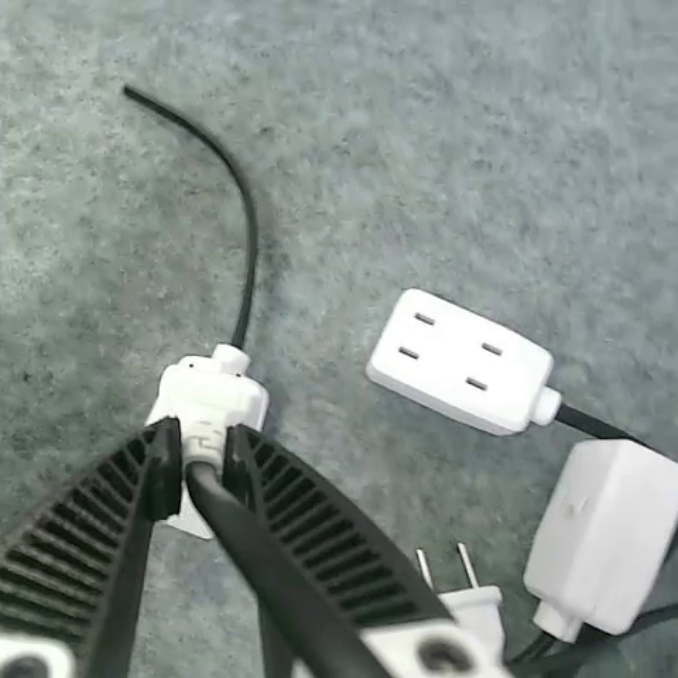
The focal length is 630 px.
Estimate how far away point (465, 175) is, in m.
0.229
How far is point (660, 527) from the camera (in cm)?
16.7
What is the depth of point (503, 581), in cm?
19.3
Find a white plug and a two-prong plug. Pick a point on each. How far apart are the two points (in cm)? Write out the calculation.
White plug: at (442, 356), depth ≈ 19.2 cm
Two-prong plug: at (475, 606), depth ≈ 17.8 cm
Offset in the image plane ≈ 6.9 cm
Depth offset = 19.2 - 17.8 = 1.4 cm
Total distance = sqrt(offset in the image plane^2 + depth offset^2) = sqrt(6.9^2 + 1.4^2) = 7.0 cm
